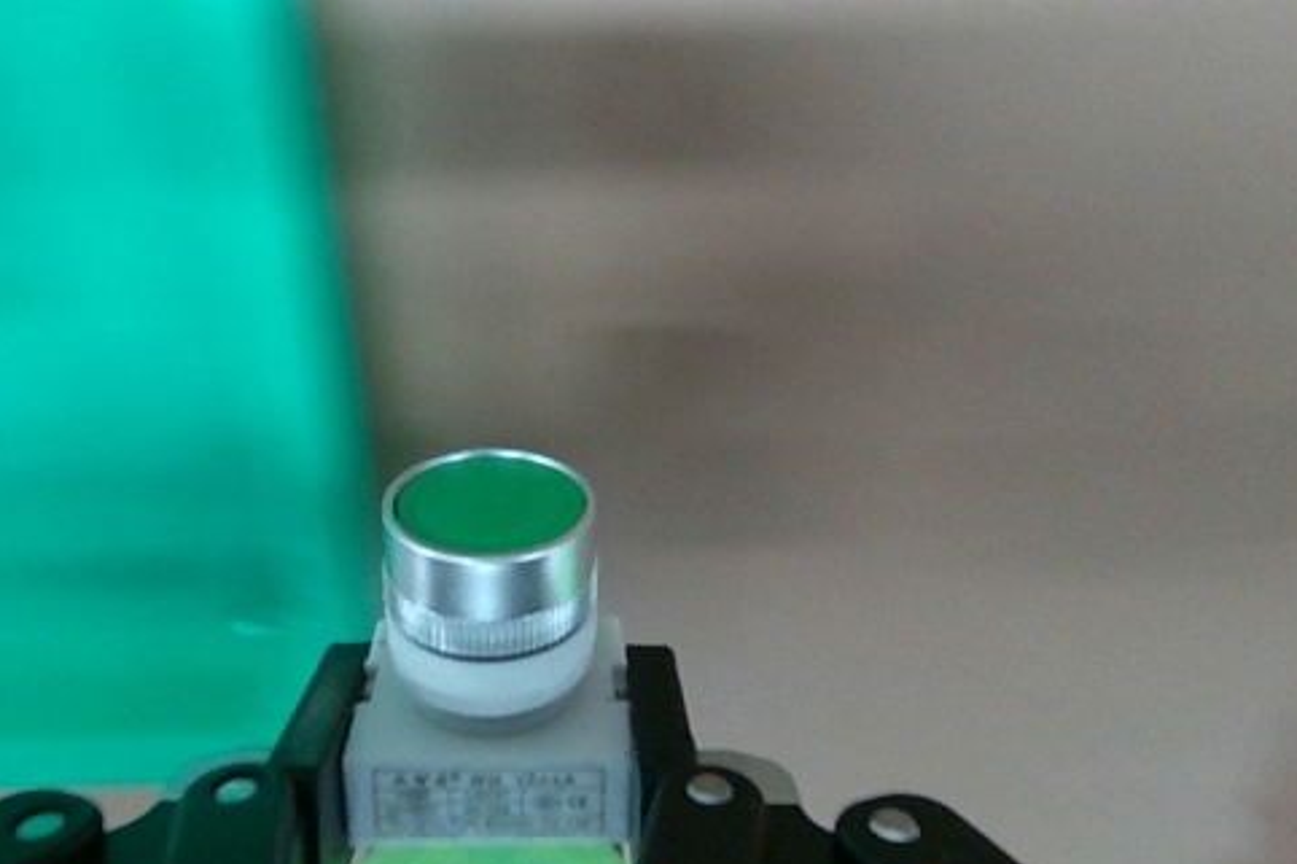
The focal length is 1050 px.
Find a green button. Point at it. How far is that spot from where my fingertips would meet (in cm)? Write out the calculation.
Where the fingertips would meet: at (497, 704), depth ≈ 16.4 cm
Green button: at (480, 501), depth ≈ 13.8 cm
Forward = object depth - fingertip depth = 13.8 - 16.4 = -2.6 cm
Right of the fingertips ≈ -0.1 cm
Down from the fingertips ≈ -3.7 cm
Straight-line distance = √(forward² + right² + down²) = √((-2.6)² + (-0.1)² + (-3.7)²) = 4.5 cm
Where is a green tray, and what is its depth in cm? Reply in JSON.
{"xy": [36, 534], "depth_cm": 26.3}
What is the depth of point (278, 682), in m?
0.262
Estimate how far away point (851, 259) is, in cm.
23.1
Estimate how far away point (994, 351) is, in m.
0.239
